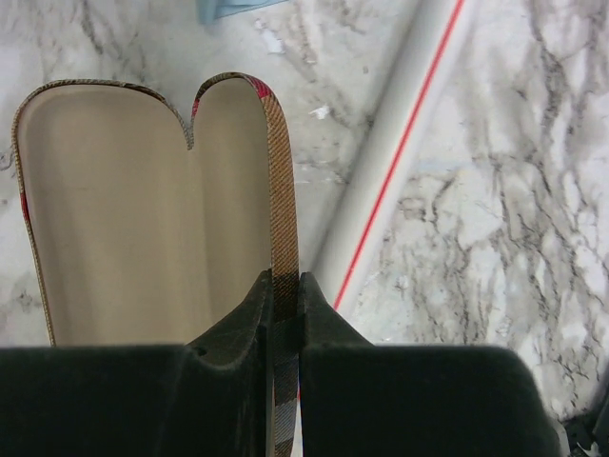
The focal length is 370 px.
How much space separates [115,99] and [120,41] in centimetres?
4.5

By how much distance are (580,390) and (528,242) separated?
102mm

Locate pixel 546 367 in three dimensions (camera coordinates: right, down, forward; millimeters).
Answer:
(144, 82, 222)

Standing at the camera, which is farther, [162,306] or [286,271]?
[162,306]

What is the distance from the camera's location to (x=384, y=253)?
0.20 m

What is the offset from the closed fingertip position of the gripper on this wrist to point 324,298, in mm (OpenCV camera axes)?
(11, 0, -38)

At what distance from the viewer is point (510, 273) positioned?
0.697ft

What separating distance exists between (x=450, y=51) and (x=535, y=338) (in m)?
0.17

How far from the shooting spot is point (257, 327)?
0.293ft

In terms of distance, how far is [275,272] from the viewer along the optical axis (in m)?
0.12

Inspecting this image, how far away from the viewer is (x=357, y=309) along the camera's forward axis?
0.672ft

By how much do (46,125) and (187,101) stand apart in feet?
0.20

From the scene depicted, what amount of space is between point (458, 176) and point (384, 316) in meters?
0.09

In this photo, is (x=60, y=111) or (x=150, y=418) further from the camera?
(x=60, y=111)

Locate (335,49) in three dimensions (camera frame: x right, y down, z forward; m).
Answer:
(0.014, -0.092, 0.188)

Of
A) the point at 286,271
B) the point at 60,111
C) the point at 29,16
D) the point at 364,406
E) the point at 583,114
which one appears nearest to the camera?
the point at 364,406

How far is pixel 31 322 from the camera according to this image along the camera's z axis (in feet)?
0.61

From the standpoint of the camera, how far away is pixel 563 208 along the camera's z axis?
0.693ft

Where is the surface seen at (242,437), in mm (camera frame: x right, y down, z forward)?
(-11, 36, 65)

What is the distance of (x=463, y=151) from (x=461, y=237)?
0.154 feet

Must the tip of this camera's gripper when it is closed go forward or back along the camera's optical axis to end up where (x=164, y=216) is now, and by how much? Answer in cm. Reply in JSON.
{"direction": "forward", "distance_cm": 2.0}

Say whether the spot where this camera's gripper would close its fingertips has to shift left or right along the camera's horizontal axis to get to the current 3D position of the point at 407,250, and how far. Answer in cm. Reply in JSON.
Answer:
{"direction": "right", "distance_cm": 6.1}

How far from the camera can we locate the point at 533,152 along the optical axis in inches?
8.09

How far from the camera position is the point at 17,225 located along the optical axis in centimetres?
18.1

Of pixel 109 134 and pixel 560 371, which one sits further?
pixel 560 371

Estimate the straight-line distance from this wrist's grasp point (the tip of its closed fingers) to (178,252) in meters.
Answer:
0.06

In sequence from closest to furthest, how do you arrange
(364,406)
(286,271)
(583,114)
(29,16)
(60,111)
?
(364,406) < (286,271) < (60,111) < (29,16) < (583,114)
